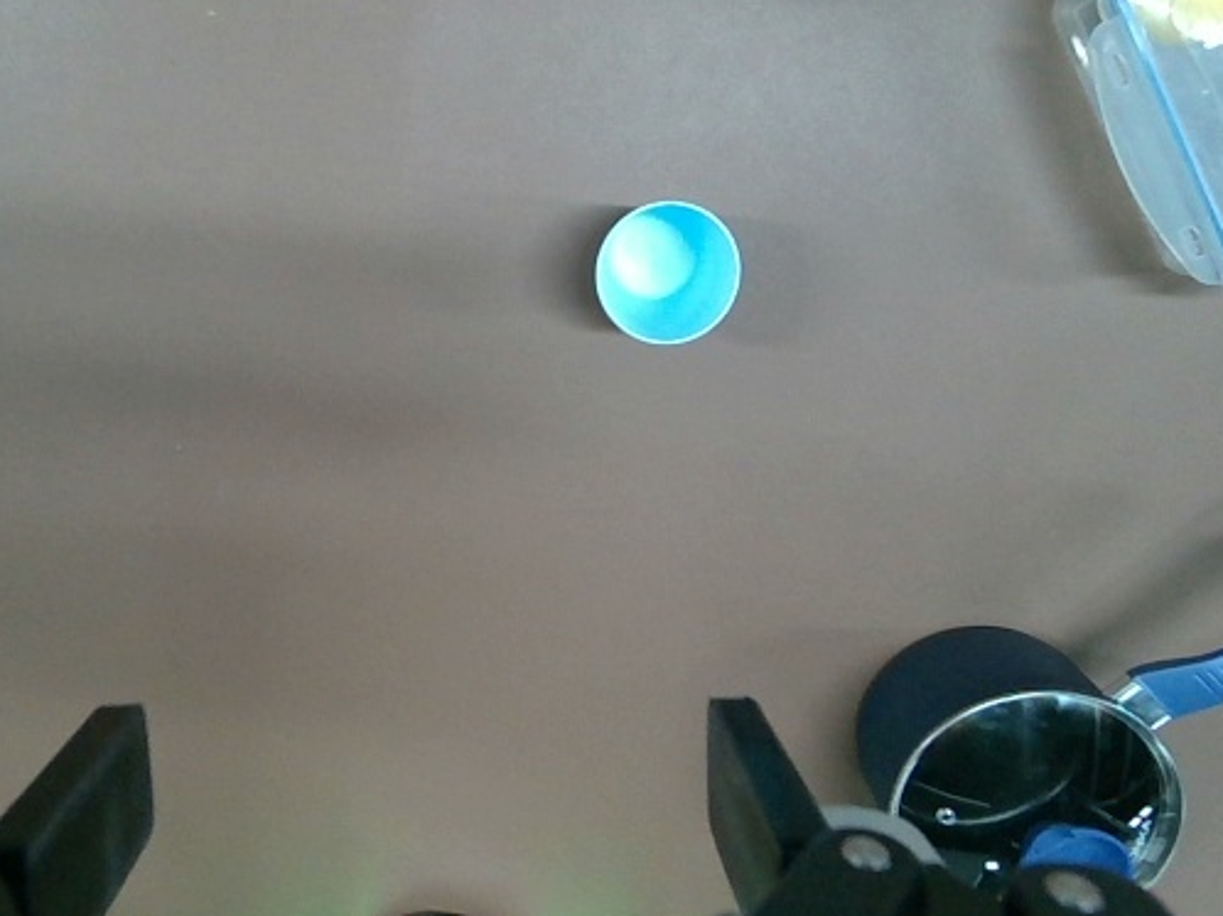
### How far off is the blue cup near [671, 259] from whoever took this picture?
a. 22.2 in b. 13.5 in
a

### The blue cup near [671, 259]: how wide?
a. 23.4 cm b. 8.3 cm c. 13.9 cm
b

